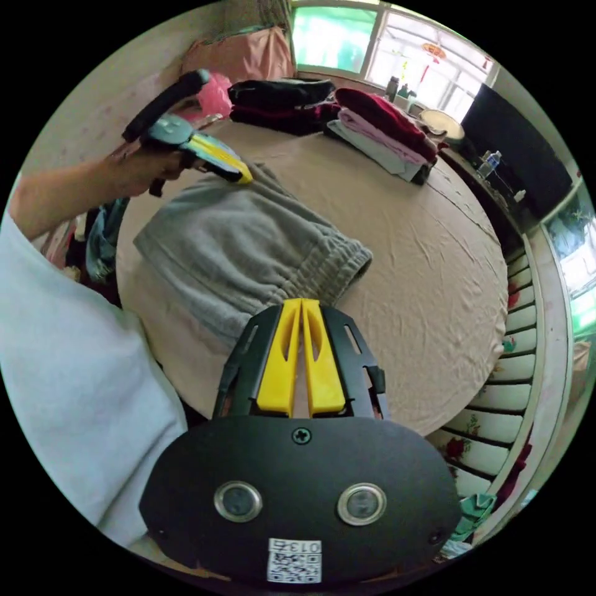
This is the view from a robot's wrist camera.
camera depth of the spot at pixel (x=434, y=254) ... 362 millimetres.
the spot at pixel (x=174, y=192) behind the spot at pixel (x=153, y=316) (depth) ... 53 millimetres.
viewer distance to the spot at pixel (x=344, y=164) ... 424 millimetres.
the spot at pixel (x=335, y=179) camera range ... 398 millimetres.
